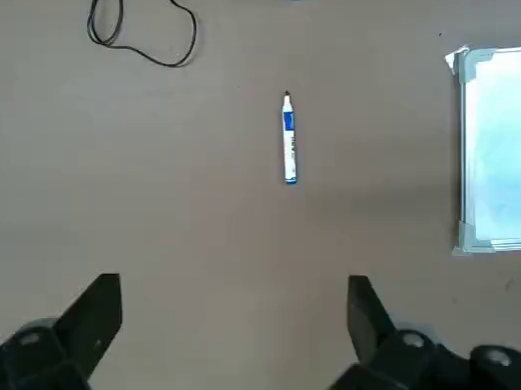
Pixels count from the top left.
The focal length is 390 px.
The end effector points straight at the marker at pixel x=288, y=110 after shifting 5 cm right and 6 cm up.
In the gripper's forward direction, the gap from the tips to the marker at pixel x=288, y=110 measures 42 cm.
